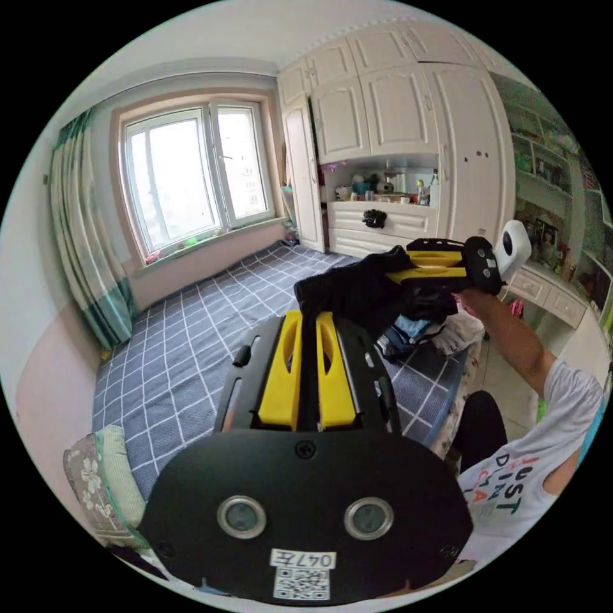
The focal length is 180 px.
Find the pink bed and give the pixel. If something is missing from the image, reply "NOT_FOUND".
NOT_FOUND

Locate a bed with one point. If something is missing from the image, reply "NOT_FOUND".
(191, 331)

